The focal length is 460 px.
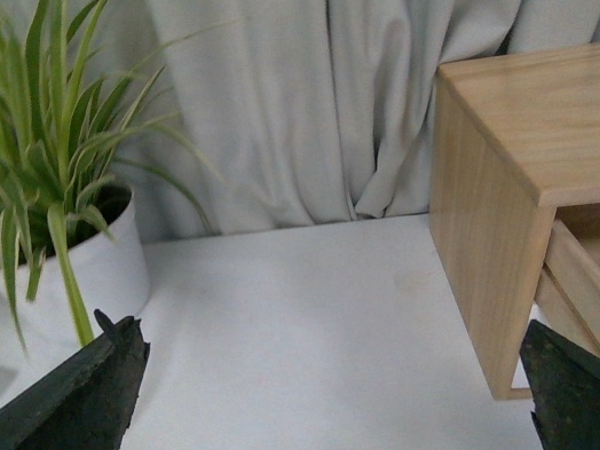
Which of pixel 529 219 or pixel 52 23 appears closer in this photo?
pixel 529 219

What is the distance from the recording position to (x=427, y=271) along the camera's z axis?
1.780 feet

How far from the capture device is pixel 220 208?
624mm

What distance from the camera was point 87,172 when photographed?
44.4 cm

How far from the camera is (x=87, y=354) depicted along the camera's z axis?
0.079 metres

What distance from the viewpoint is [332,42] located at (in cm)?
47.5

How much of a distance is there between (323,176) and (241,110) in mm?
133

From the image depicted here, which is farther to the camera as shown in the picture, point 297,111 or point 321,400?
point 297,111

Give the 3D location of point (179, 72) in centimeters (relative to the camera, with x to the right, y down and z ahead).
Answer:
(-13.0, -16.4, 49.6)

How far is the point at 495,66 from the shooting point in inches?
18.25

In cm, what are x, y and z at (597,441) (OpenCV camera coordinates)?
(5.1, 3.7, 7.7)

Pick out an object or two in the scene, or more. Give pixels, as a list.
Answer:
- white pot (92, 273)

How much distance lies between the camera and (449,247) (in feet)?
1.655

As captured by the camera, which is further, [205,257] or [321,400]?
[205,257]

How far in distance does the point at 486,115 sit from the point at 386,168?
0.189 meters

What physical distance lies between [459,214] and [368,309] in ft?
0.462

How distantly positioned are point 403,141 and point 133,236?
32.4 centimetres

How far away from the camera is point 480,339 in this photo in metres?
0.418
